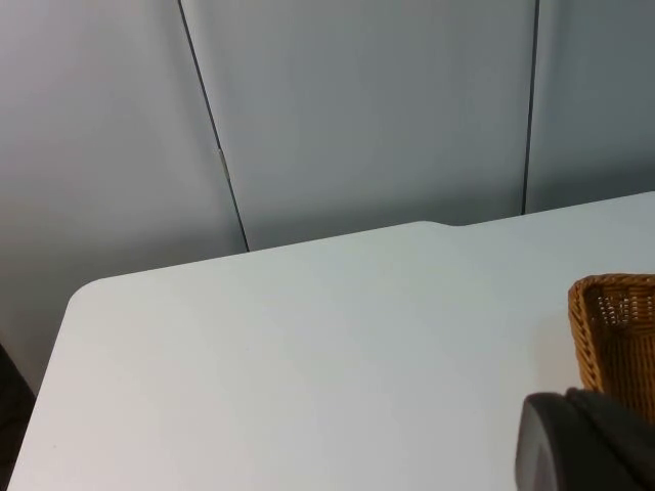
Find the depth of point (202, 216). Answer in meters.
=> 0.892 meters.
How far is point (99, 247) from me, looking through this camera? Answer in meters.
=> 0.905 meters.
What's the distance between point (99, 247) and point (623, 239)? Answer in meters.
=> 0.701 meters.
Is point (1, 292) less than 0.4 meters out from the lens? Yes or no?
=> No.
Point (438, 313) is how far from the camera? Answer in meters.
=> 0.705 meters.
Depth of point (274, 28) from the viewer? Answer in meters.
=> 0.741 meters.
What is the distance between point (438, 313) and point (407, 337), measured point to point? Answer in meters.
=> 0.051 meters.
